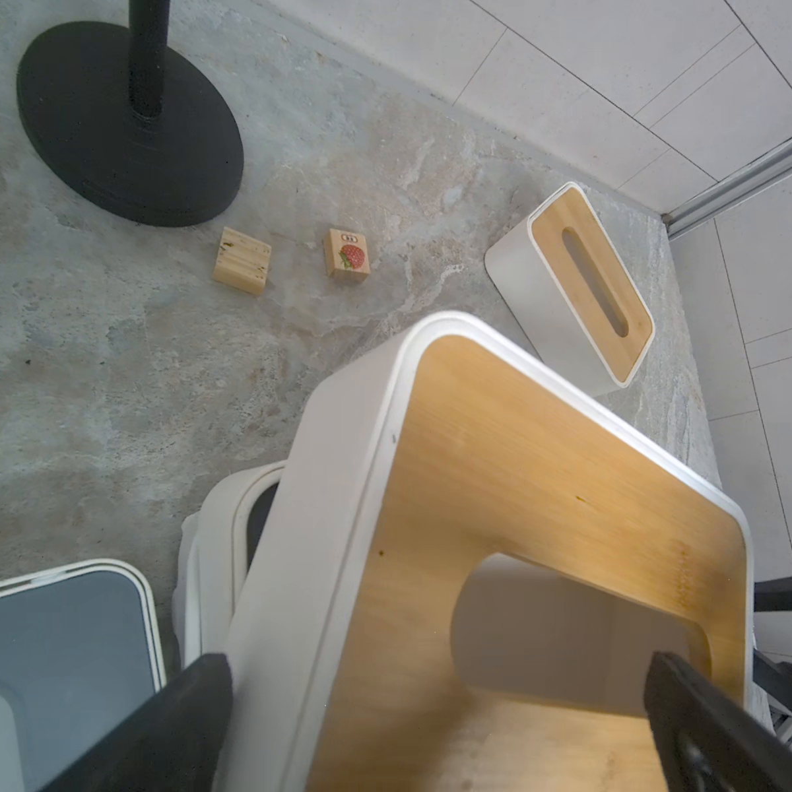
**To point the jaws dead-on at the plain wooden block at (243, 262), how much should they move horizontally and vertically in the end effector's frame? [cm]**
12.5 centimetres left and 4.3 centimetres up.

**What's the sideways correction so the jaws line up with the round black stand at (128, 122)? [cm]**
18.1 centimetres left.

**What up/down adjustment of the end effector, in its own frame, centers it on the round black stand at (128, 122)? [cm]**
11.5 centimetres up.

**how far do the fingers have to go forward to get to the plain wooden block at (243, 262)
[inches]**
Approx. 8.9 inches.

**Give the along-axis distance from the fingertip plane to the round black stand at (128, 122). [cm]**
Approx. 23.8 centimetres.

